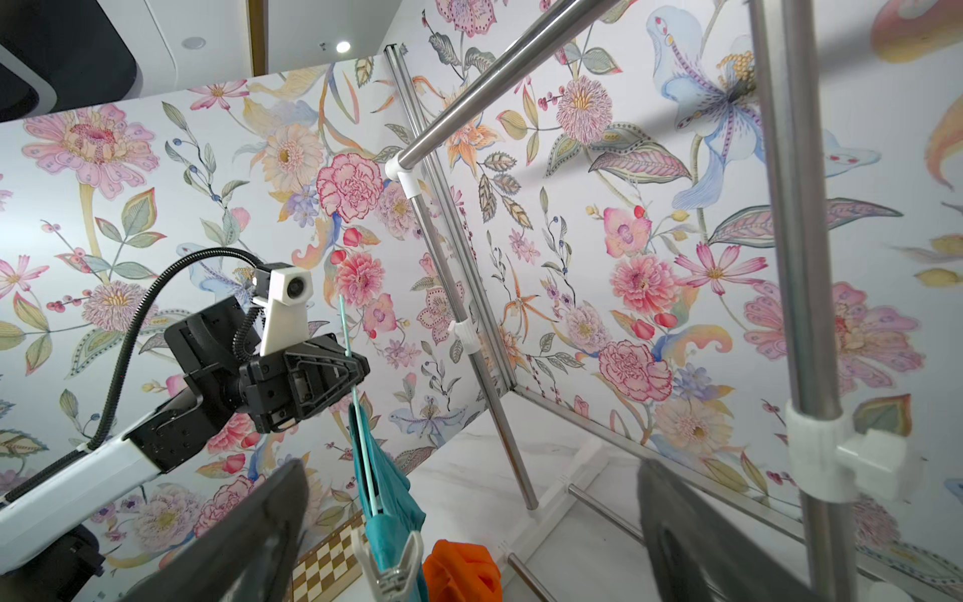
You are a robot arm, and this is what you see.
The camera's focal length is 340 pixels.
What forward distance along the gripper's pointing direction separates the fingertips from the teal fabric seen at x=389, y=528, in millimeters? Close to 83mm.
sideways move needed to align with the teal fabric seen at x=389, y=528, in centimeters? 6.0cm left, roughly.
